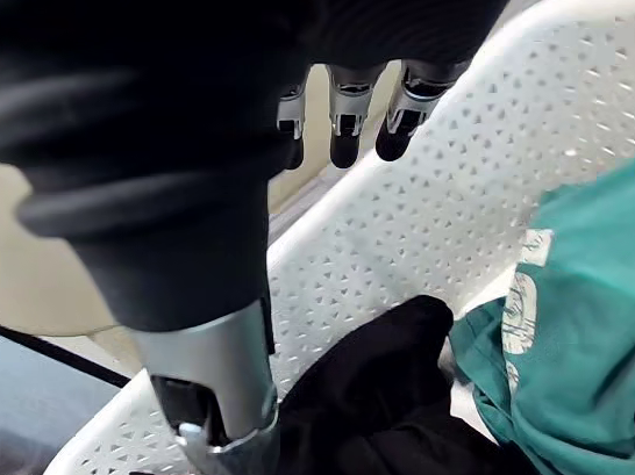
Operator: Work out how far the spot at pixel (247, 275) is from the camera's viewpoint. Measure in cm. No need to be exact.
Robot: 6cm
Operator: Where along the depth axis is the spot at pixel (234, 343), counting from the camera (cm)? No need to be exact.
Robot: 6cm
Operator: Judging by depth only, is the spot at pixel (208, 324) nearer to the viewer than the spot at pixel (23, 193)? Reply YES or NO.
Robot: YES
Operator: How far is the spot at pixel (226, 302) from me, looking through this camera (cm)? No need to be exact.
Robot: 6cm
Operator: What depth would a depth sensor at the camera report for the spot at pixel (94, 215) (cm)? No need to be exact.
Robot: 5cm
